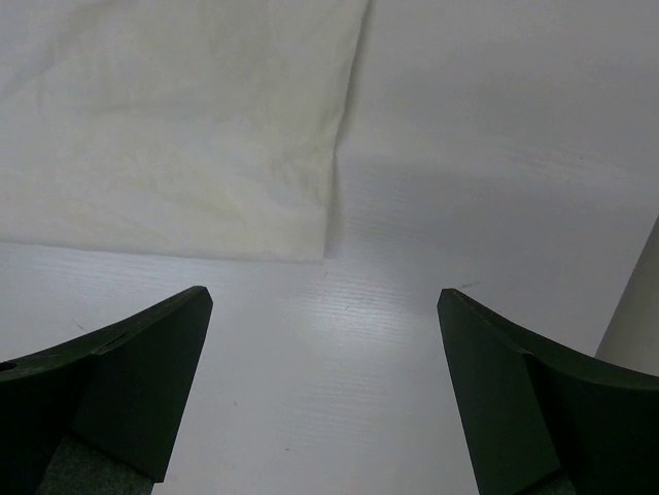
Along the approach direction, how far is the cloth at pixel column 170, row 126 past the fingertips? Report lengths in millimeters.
Around 119 mm to go.

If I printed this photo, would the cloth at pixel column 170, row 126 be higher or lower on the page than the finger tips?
In the photo, the cloth at pixel column 170, row 126 appears higher than the finger tips.

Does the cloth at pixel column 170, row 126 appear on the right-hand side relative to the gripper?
no

